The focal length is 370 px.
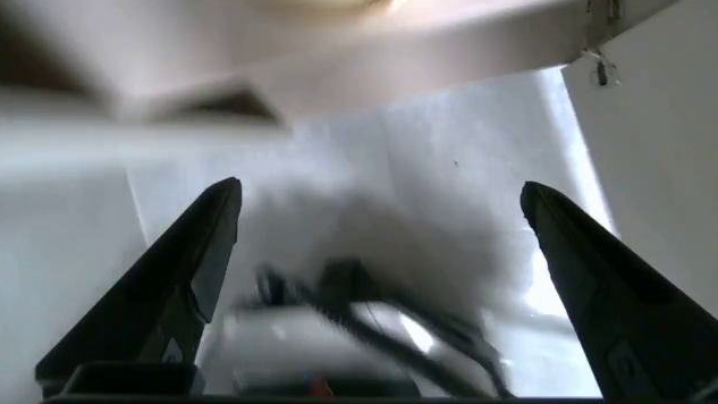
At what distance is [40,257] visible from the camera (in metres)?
0.58

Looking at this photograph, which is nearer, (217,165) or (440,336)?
(440,336)

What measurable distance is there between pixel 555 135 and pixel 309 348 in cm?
48.6

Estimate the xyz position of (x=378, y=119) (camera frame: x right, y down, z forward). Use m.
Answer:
(0.033, -0.139, 0.631)

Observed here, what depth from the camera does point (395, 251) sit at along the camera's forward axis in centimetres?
68.6

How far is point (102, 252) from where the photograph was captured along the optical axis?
68.6 centimetres

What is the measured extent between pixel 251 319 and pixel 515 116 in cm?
49.8

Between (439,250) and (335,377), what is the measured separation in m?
0.29

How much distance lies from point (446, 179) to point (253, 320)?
0.38 metres

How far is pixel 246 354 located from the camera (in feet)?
1.69

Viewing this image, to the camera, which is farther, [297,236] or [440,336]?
[297,236]

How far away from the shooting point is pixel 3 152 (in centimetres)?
53.3

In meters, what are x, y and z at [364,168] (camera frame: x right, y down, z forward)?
(0.011, -0.059, 0.660)

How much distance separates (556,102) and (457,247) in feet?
0.93

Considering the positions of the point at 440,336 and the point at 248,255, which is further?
the point at 248,255

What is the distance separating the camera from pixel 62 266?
0.62 m

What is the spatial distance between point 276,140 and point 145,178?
315 millimetres

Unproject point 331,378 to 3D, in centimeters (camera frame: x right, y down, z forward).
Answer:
(-3.6, 23.8, 49.9)

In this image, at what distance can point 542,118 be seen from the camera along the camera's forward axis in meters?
0.58

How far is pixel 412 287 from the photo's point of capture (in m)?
0.71

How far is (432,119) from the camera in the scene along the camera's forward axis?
0.61 metres
